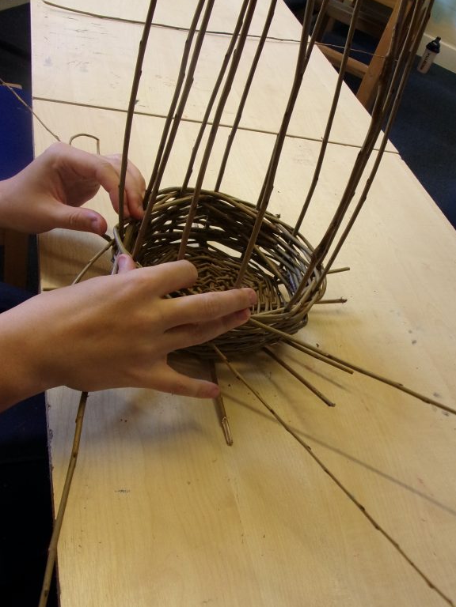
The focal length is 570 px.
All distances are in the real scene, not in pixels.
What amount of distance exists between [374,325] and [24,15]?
2.37 meters

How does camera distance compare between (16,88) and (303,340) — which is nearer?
(303,340)

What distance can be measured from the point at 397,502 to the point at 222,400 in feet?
0.67

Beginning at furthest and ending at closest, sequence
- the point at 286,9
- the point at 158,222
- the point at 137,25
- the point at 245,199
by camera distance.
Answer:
the point at 286,9 → the point at 137,25 → the point at 245,199 → the point at 158,222

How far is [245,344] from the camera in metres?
0.61

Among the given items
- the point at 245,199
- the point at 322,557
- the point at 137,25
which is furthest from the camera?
the point at 137,25

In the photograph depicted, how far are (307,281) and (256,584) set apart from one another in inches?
13.2

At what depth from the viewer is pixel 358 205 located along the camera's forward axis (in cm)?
61

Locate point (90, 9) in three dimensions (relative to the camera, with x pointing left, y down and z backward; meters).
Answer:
(0.27, -0.59, -1.17)

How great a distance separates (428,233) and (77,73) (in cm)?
65

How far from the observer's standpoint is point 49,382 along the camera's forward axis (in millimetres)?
499

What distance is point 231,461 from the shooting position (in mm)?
545

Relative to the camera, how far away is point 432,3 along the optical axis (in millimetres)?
527

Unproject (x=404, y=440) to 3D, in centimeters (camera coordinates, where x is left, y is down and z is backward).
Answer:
(-19, 15, -61)

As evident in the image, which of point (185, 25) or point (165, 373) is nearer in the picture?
point (165, 373)

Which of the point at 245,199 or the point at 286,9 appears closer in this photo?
the point at 245,199

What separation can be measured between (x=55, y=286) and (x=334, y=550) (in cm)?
41

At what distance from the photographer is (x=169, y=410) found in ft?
1.88

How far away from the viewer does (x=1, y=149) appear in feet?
3.47

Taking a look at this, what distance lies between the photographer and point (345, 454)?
58cm

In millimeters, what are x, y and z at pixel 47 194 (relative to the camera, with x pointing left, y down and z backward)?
(214, -129, -688)

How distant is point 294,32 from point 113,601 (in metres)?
1.33

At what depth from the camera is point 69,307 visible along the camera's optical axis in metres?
0.49
